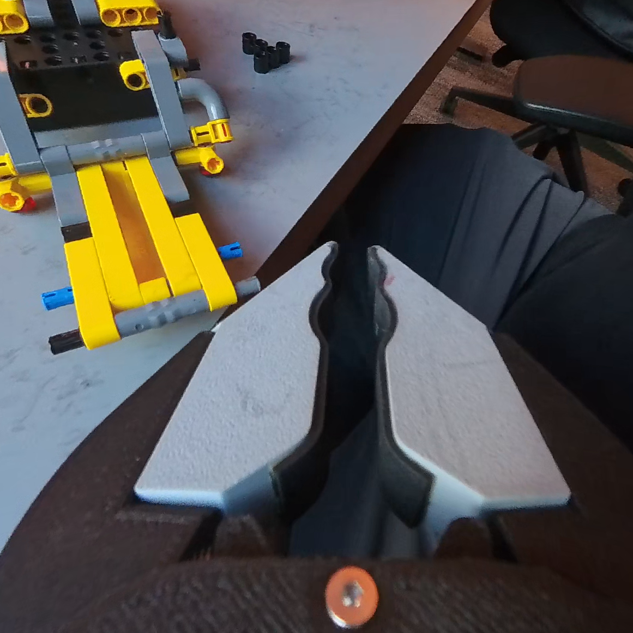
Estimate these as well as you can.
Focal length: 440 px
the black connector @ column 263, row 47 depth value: 22 centimeters.
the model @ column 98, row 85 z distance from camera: 18 centimeters.
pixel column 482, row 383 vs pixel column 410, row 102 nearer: Pixel column 482, row 383.
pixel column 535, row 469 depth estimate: 7 centimeters.
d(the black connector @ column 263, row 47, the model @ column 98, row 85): 9 centimeters.
